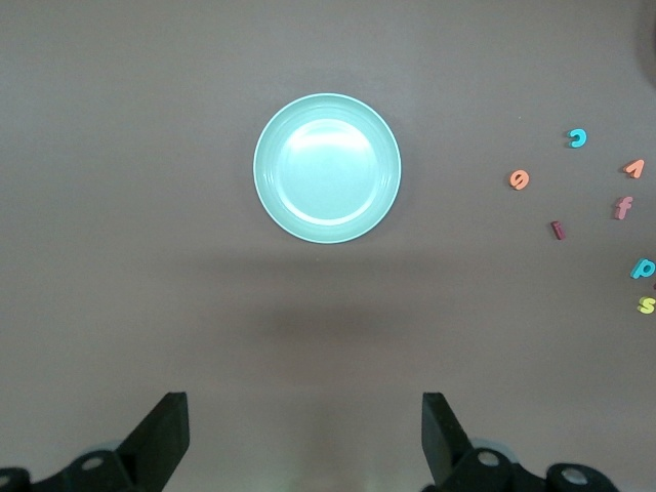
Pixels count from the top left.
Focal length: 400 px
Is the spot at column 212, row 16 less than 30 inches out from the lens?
yes
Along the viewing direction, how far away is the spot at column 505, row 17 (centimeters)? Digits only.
51.7
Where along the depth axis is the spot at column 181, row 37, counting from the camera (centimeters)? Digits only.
51.7
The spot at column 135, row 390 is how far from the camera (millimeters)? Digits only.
613
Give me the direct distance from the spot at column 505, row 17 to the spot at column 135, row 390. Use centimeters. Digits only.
75.3
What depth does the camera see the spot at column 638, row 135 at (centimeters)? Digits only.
54.9
